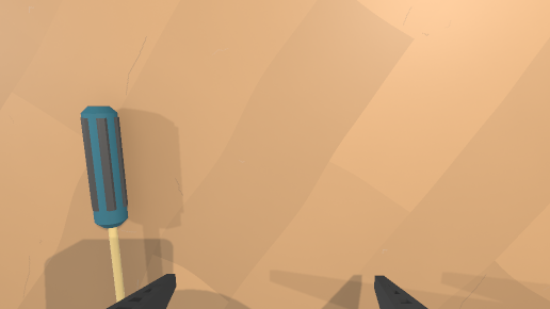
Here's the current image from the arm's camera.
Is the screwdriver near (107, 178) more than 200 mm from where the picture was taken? No
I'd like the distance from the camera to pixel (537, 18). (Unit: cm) 13.6 cm
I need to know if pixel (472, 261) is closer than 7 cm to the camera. No
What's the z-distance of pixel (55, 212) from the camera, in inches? 7.1 in
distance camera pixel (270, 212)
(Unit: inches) 6.6 in
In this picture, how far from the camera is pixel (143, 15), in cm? 15.6 cm
